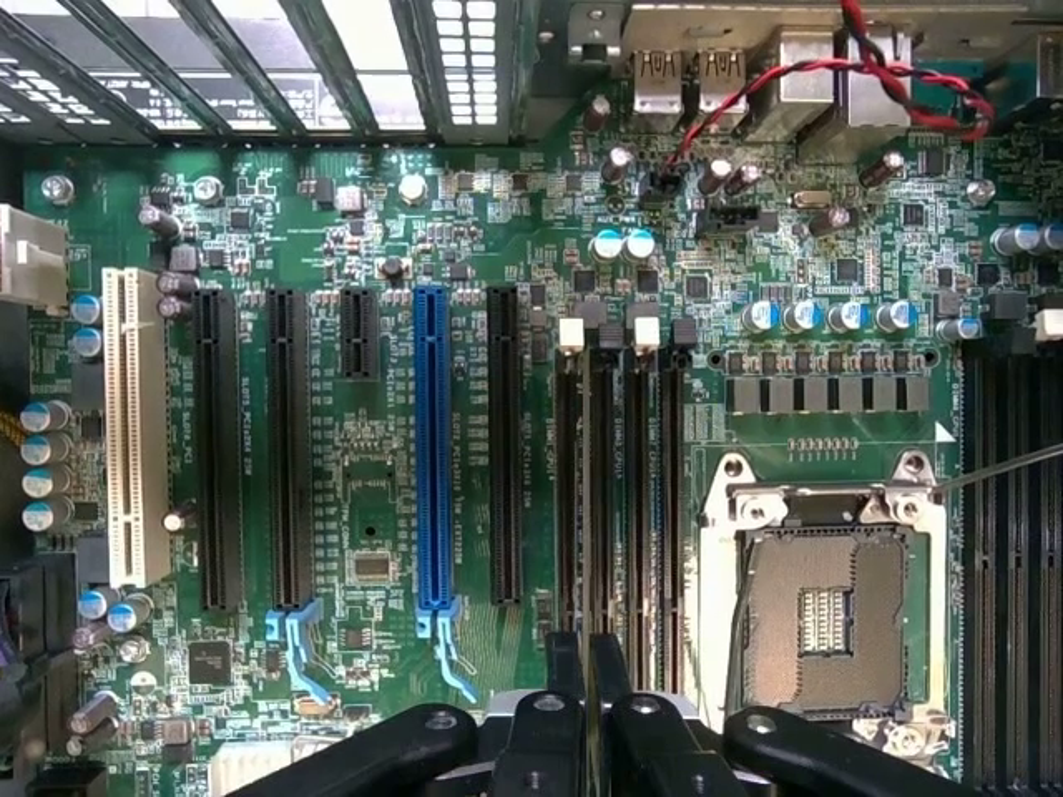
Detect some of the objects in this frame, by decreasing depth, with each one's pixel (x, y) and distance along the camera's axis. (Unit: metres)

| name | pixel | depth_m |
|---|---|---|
| black expansion slot | [1012, 723] | 0.196 |
| green computer motherboard | [818, 357] | 0.195 |
| black memory slot | [1012, 427] | 0.194 |
| black memory slot | [979, 545] | 0.193 |
| black memory slot | [600, 523] | 0.191 |
| black memory slot | [638, 487] | 0.191 |
| black expansion slot | [567, 377] | 0.190 |
| black memory slot | [671, 377] | 0.190 |
| black expansion slot | [504, 359] | 0.186 |
| black expansion slot | [216, 409] | 0.184 |
| black expansion slot | [359, 317] | 0.183 |
| blue expansion slot | [437, 610] | 0.182 |
| black expansion slot | [286, 309] | 0.181 |
| white expansion slot | [133, 329] | 0.172 |

